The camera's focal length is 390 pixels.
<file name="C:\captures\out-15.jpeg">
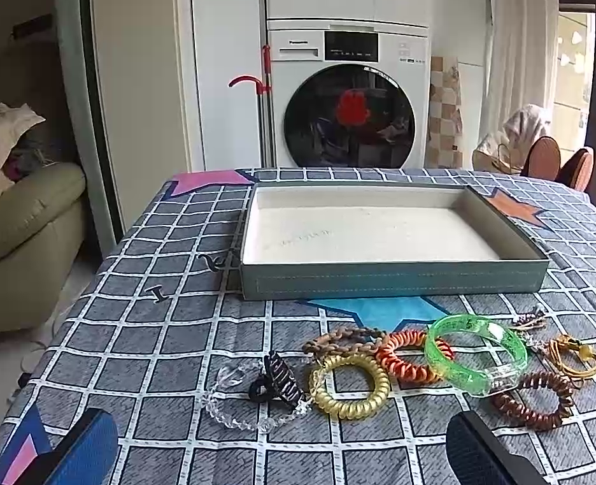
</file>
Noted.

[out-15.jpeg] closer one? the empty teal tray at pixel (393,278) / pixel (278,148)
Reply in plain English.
The nearer to the camera, of the empty teal tray at pixel (393,278) and pixel (278,148), is the empty teal tray at pixel (393,278).

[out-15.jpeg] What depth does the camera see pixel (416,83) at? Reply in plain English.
The picture puts pixel (416,83) at a depth of 4.5ft.

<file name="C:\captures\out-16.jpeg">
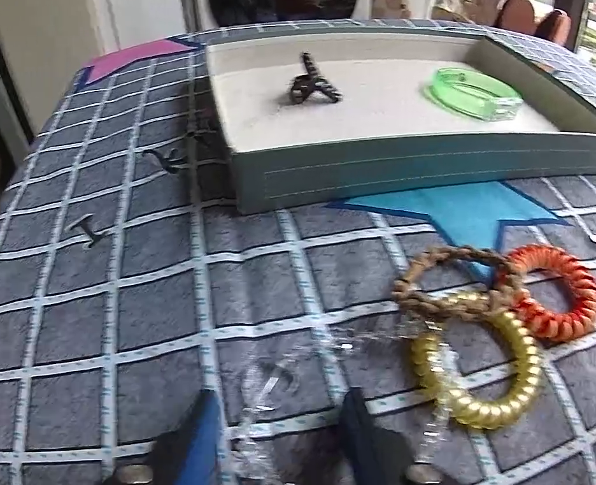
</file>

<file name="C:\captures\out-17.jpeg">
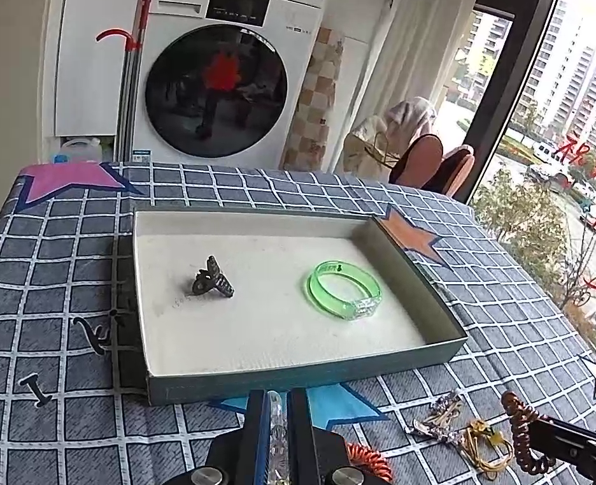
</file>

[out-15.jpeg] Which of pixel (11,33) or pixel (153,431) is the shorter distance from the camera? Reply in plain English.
Checking pixel (11,33) against pixel (153,431), the one with less depth is pixel (153,431).

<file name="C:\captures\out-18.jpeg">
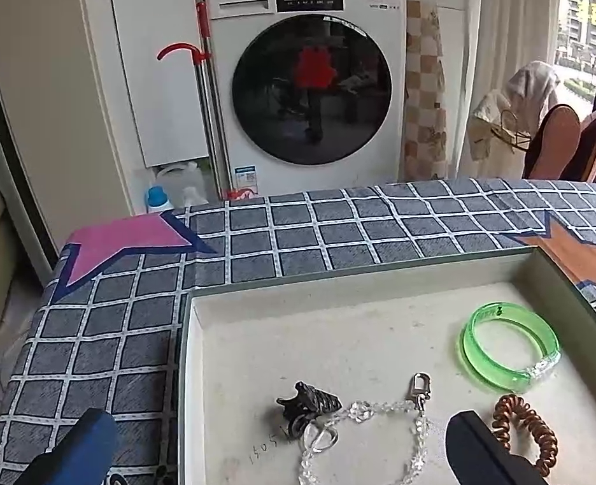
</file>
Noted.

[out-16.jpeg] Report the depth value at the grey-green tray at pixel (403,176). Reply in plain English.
The picture puts the grey-green tray at pixel (403,176) at a depth of 0.6ft.

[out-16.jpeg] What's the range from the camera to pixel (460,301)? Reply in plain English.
The distance between the lens and pixel (460,301) is 0.5ft.

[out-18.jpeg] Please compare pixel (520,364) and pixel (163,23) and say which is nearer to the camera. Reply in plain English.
Out of pixel (520,364) and pixel (163,23), closest to the camera is pixel (520,364).

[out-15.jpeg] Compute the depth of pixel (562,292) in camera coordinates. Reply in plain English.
The distance between the lens and pixel (562,292) is 1.1ft.

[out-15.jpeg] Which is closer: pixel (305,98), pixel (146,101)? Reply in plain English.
From the camera's viewpoint, the closer of pixel (305,98) and pixel (146,101) is pixel (146,101).

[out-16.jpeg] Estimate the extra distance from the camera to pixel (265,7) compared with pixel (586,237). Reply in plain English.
With pixel (586,237) set to zero depth, pixel (265,7) sits at 3.1ft.

